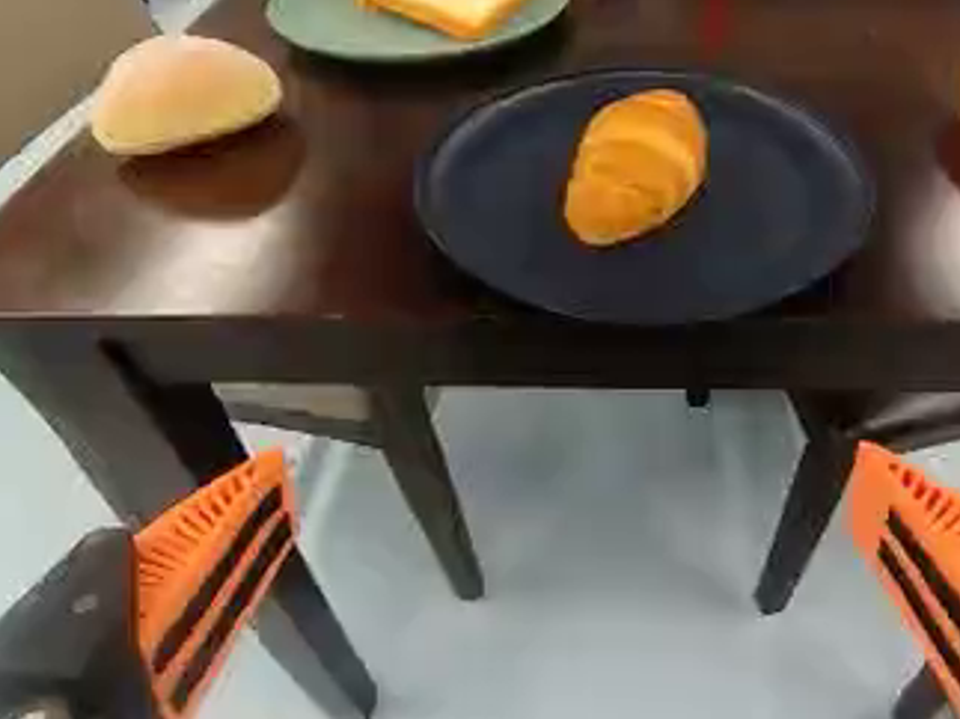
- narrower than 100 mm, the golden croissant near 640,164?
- Yep
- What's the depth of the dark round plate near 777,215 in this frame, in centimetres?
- About 37.1 cm
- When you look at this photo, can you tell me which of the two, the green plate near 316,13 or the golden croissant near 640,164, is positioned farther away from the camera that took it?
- The green plate
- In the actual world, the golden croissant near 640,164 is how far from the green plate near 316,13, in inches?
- About 13.4 in
